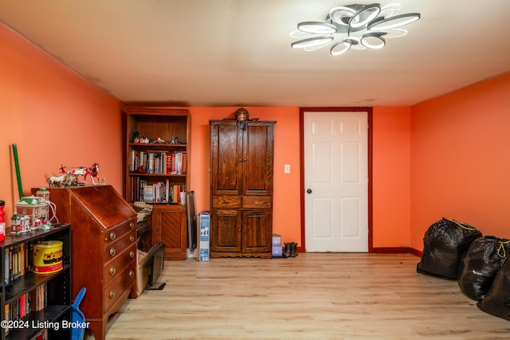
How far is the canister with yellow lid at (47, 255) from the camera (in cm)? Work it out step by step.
Endpoints: (47, 240), (47, 274)
True size ≈ 21.9 cm
Size in the image = 274 - 240 = 34 px
Focal length ≈ 270 px
Distance from the camera = focal length * true size / size in the image = 270 * 21.9 / 34 = 173.9 cm
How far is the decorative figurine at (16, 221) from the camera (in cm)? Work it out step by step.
Endpoints: (15, 211), (16, 233)
True size ≈ 13.3 cm
Size in the image = sqrt((16 - 15)^2 + (233 - 211)^2) = 22 px
Distance from the camera = focal length * true size / size in the image = 270 * 13.3 / 22 = 163.2 cm
